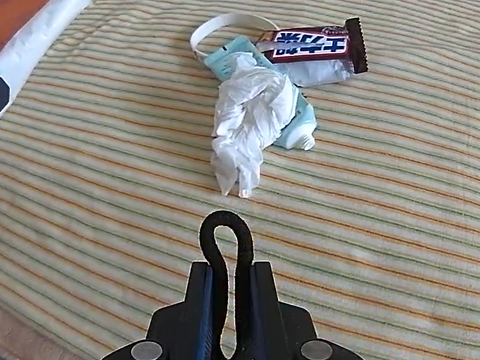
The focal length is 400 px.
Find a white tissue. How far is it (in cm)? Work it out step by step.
Pixel: (255, 107)
Edges: (221, 189), (270, 68)
Size in the image = sqrt((270 - 221)**2 + (189 - 68)**2) = 131 px
True size ~ 7.6 cm
Distance = focal length * true size / size in the image = 400 * 7.6 / 131 = 23.2 cm
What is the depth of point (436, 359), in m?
0.166
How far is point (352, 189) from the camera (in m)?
0.224
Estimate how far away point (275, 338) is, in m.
0.080
